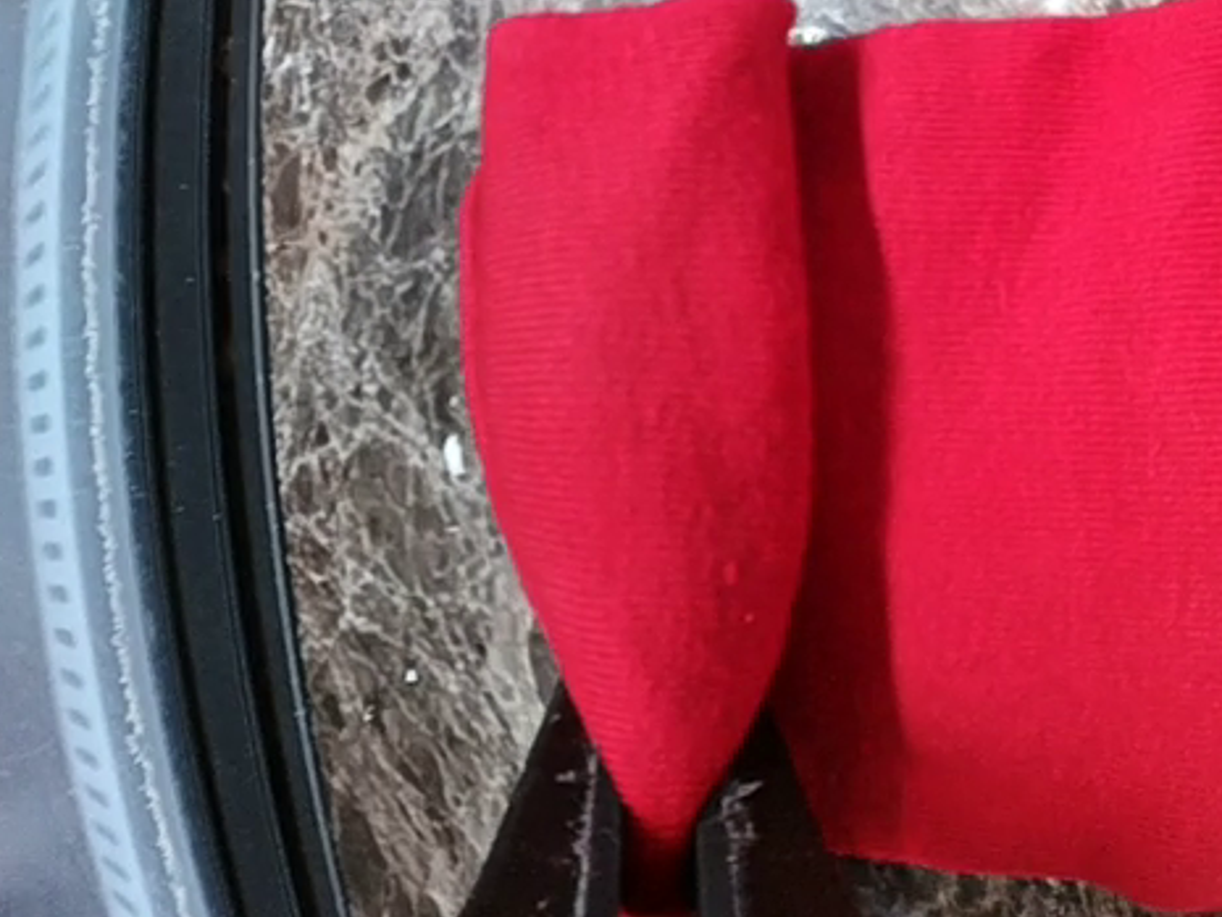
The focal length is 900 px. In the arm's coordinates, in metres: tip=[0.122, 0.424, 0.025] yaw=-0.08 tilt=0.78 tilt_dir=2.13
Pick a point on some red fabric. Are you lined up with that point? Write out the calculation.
Red fabric: at (1123, 311)
Spot straight below the gripper: (731, 677)
Offset right in the picture ≈ 0.039 m
Offset up in the picture ≈ 0.037 m
Picture right, in the arm's axes = (cos(yaw), sin(yaw)) = (cos(-0.08), sin(-0.08)) = (0.997, -0.080)
Picture up, in the arm's axes = (-sin(yaw), cos(yaw)) = (0.080, 0.997)
Move = offset right × picture right + offset up × picture up = 0.039 × (0.997, -0.080) + 0.037 × (0.080, 0.997) = (0.042, 0.034) m
Goal = tip + move = (0.122, 0.424) + (0.042, 0.034) = (0.164, 0.458) m
Distance to move = √(0.042² + 0.034²) = 0.054 m
Lined up (within 0.02 m)? 0.054 ≥ 0.02, so no
